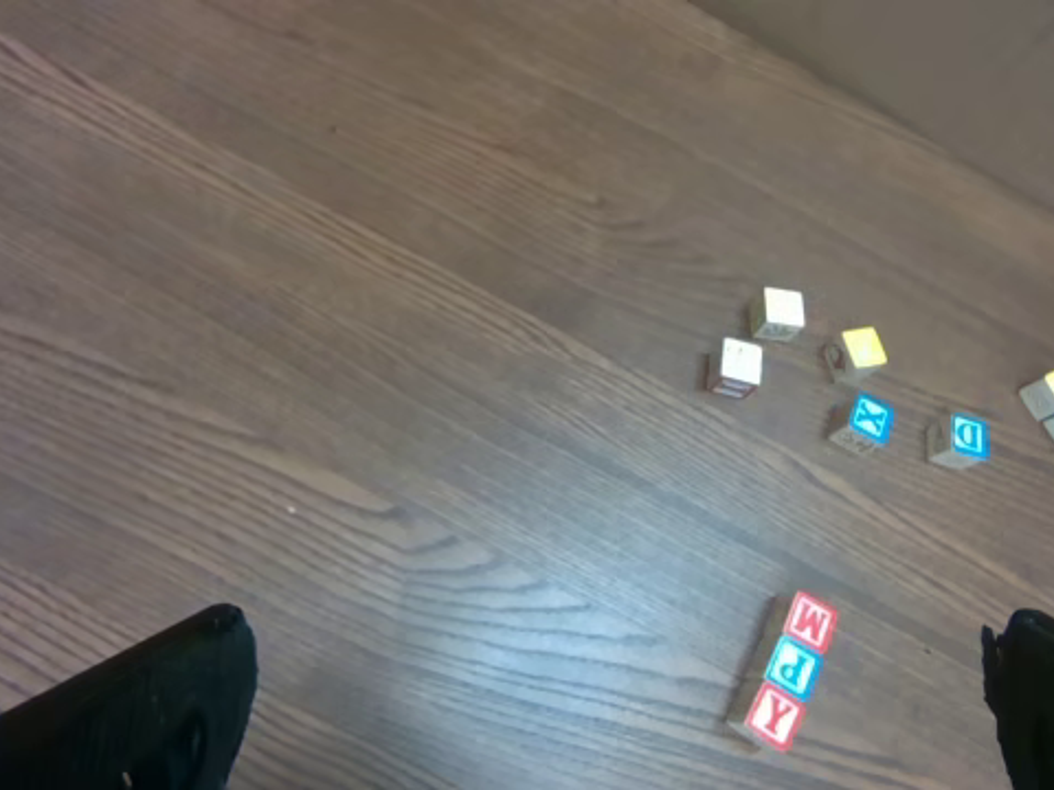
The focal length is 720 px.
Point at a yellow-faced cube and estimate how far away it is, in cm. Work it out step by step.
Pixel: (853, 354)
Edges: (830, 368), (881, 342)
Apparent size = √((881 - 830)² + (368 - 342)²) = 57 px
Actual size ≈ 4.1 cm
Depth = focal length × actual size / apparent size = 720 × 4.1 / 57 = 51.8 cm
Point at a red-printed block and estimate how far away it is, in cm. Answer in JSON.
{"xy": [809, 624], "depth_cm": 44.5}
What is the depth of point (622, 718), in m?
0.43
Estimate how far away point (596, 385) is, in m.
0.50
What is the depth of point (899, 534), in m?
0.52
